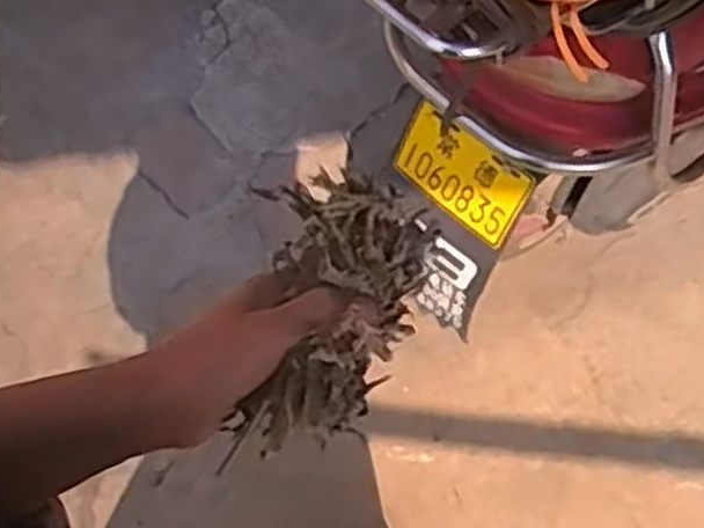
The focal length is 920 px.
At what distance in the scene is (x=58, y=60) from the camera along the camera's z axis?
1819 mm

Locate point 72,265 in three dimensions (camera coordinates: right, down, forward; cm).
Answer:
(-47.6, 0.3, 158.8)

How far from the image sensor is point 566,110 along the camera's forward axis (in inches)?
42.48

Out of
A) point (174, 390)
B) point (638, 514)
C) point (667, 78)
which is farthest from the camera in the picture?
point (638, 514)

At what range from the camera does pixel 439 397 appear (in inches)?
57.86

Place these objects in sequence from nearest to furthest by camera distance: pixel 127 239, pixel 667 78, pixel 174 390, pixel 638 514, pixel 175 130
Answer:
pixel 174 390
pixel 667 78
pixel 638 514
pixel 127 239
pixel 175 130

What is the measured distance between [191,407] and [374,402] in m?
1.002

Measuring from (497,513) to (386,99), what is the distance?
2.464 feet

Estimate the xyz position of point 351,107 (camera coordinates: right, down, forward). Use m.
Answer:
(-0.001, -0.288, 1.690)

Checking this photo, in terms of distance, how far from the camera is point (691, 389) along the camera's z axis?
1.461 meters

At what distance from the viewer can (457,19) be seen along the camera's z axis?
89.0cm

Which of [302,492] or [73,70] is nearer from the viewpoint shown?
[302,492]

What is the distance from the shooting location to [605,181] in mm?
1326

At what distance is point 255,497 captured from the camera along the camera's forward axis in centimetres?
139.3

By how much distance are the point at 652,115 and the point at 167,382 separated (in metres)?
0.772

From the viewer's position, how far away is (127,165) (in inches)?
64.39

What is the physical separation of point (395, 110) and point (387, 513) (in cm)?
71.8

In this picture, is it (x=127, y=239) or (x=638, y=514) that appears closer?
(x=638, y=514)

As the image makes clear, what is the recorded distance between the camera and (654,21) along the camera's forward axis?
95.1cm

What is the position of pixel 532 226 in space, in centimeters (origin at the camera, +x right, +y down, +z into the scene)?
(29.9, -6.3, 152.3)

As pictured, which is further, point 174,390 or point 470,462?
point 470,462

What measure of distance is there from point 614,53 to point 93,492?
0.993 m

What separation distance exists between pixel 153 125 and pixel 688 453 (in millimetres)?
1073
